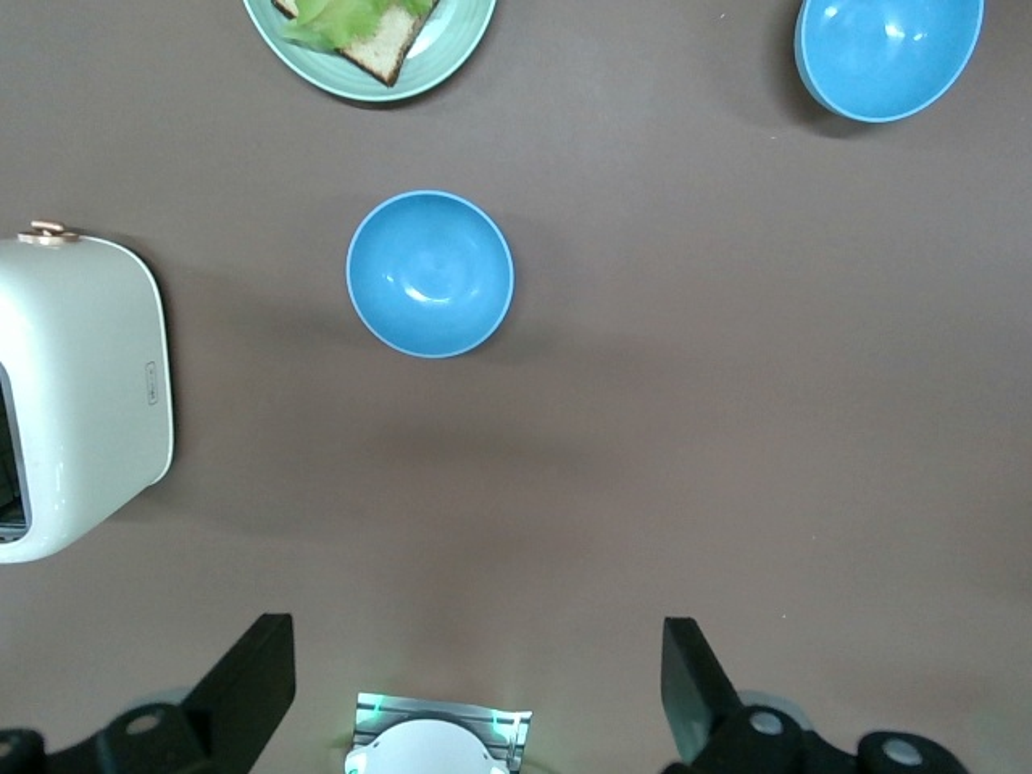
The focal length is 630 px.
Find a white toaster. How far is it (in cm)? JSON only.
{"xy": [84, 350], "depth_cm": 45.0}
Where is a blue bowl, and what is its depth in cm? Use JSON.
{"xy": [428, 273], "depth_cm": 54.6}
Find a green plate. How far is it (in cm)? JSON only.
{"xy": [453, 31], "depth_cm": 49.1}
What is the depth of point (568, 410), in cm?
59.8
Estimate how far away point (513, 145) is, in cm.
52.6
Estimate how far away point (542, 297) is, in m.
0.565
